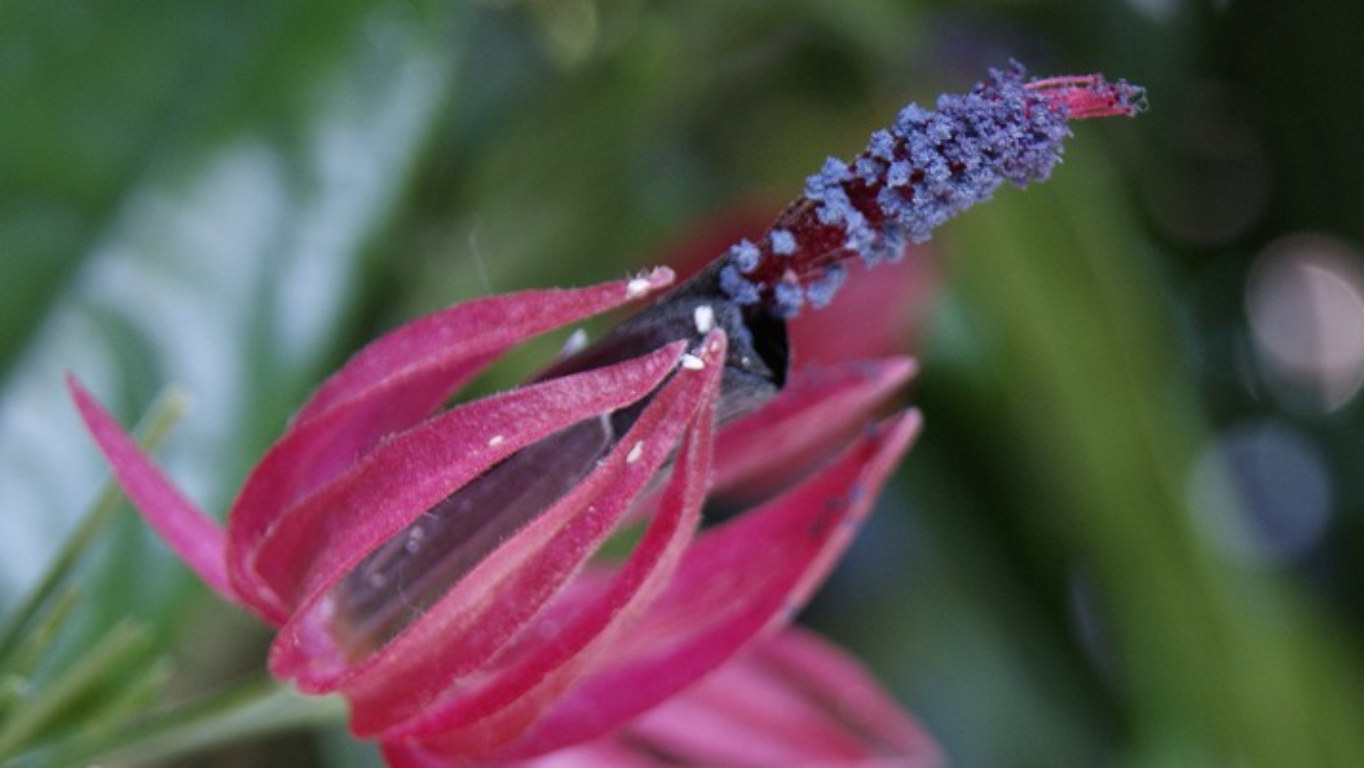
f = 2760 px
(1) Quick one: depth of the pink petal at (405, 388)? [cm] Tell me briefly.
Solution: 16.5 centimetres from the camera.
(2) If I'm looking through this camera, how far away is the pink flower at (541, 518)? [cm] Tell me briefly.
Solution: Its depth is about 15.8 centimetres.
(3) What's the range from the camera to the thin stem at (195, 726)? [cm] Tell me briefly.
Solution: 17.9 centimetres or so.
(4) Compute the depth of the spot at pixel (726, 583) in camera coordinates. [cm] Tell me briefly.
Solution: 17.2 centimetres.
(5) Does the spot at pixel (409, 41) lie beyond 40 centimetres of the camera?
Solution: no
(6) Tell me the distance from the viewpoint to the spot at pixel (371, 123). [cm] Tell me briefly.
Solution: Approximately 21.8 centimetres.
